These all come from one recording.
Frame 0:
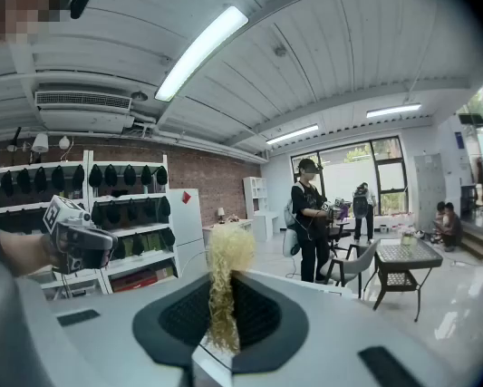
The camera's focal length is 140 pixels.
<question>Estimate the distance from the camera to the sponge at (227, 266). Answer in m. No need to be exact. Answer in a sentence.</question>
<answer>The depth is 0.1 metres.</answer>
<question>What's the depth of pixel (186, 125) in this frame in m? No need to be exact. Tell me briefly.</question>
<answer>2.5 metres from the camera.</answer>
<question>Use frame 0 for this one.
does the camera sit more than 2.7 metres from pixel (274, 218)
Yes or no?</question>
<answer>Yes</answer>
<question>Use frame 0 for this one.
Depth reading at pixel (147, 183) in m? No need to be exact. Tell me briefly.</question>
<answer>Close to 1.5 metres.</answer>
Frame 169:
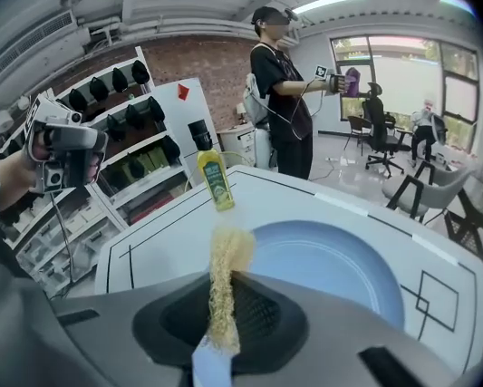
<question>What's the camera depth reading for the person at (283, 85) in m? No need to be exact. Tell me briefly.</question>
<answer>Estimated at 0.7 metres.</answer>
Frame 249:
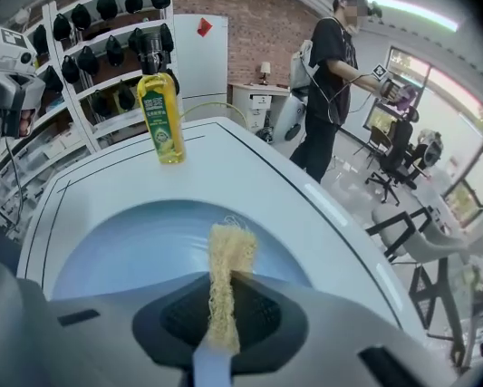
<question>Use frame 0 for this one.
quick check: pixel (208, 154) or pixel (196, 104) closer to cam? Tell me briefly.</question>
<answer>Looks like pixel (196, 104).</answer>
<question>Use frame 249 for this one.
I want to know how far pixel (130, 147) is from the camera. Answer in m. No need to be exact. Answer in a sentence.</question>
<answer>Its depth is about 0.3 metres.</answer>
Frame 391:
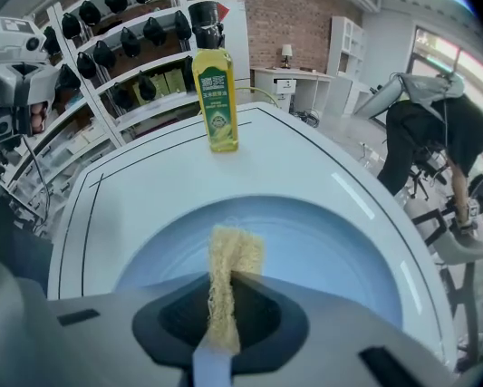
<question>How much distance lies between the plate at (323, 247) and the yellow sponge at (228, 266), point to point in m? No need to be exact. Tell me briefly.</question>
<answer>Roughly 0.1 metres in a straight line.</answer>
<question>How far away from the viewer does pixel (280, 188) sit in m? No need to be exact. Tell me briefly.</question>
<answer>Approximately 0.2 metres.</answer>
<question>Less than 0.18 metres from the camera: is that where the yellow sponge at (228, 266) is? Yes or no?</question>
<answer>Yes</answer>
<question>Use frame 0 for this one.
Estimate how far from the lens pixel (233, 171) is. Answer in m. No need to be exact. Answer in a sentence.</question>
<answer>It's about 3.8 metres away.</answer>
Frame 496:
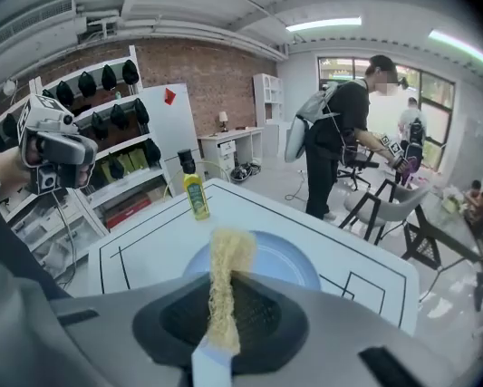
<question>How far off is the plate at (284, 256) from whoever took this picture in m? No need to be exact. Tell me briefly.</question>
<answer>Somewhere near 0.3 metres.</answer>
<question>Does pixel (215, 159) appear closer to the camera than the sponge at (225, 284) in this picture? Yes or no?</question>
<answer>No</answer>
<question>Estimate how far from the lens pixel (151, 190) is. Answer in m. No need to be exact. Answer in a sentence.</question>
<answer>That's 1.6 metres.</answer>
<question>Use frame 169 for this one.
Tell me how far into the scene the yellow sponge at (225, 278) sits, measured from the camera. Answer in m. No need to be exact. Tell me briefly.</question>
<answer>About 0.1 metres from the camera.</answer>
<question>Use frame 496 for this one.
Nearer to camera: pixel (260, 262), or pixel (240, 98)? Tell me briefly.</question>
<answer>Pixel (260, 262).</answer>
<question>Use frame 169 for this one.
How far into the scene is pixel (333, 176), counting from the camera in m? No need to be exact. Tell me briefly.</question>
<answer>1.7 metres.</answer>
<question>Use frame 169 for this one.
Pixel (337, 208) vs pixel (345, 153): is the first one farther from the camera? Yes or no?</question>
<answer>No</answer>
